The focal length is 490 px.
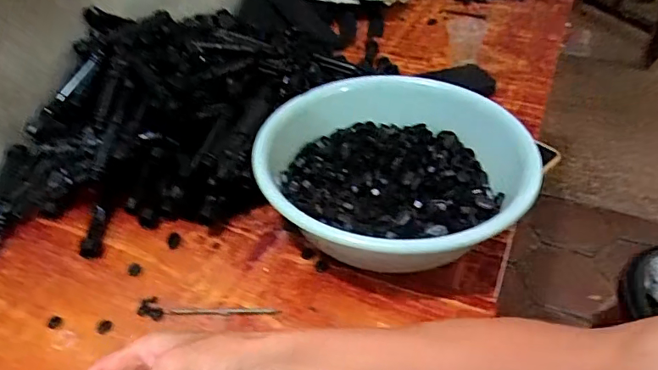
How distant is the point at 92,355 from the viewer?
450 millimetres

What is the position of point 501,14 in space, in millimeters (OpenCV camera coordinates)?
(346, -343, 993)

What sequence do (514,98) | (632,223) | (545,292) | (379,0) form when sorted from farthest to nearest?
(632,223), (545,292), (379,0), (514,98)

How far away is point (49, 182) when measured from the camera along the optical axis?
0.58 meters

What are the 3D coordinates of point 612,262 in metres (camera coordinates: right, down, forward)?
(0.757, 0.208, 1.323)

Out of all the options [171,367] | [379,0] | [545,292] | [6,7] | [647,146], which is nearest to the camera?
[171,367]

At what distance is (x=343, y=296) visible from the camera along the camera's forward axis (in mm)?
500

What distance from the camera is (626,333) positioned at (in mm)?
337

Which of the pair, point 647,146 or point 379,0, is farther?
point 647,146

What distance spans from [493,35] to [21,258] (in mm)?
847

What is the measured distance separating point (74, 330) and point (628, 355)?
18.70 inches

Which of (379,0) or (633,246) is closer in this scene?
(379,0)

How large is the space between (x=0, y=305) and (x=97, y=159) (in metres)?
0.19

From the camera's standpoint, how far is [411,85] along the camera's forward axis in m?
0.64

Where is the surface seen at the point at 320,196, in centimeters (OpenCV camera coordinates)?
(-1.0, 1.3, 54.2)

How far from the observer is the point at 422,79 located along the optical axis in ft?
2.08

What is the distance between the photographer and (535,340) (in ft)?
1.24

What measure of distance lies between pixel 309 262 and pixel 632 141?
159.8 centimetres

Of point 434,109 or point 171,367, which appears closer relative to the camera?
point 171,367

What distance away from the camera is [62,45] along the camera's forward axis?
2.070 ft

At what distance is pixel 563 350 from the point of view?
365 millimetres

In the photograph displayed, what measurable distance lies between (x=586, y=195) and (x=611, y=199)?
68 millimetres

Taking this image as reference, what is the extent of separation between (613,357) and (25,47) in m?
0.69
